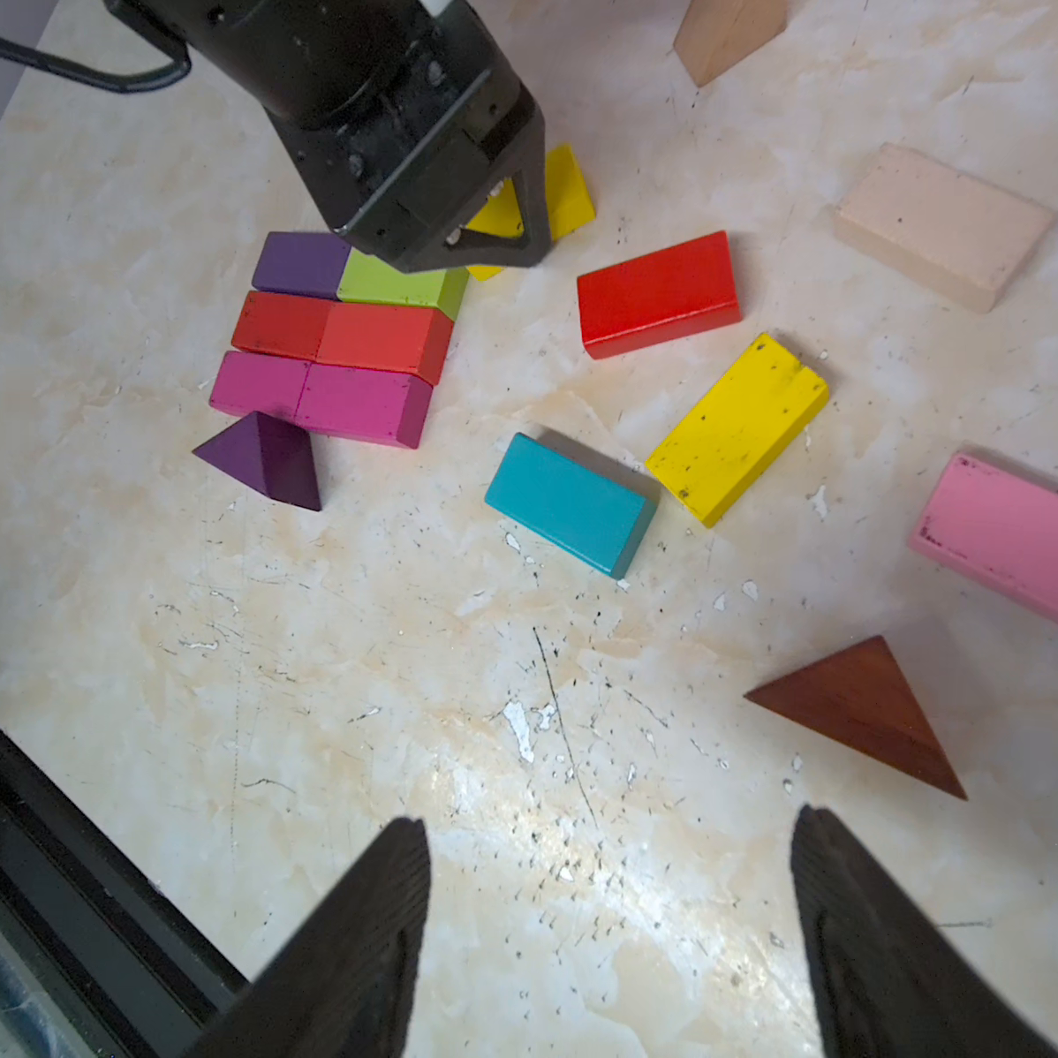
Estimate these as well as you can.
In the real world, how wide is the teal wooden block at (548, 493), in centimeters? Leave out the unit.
2.8
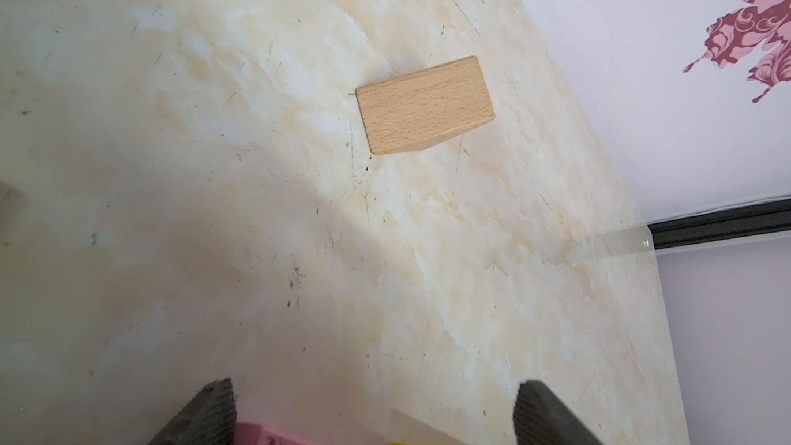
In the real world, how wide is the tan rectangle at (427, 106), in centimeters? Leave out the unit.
3.1
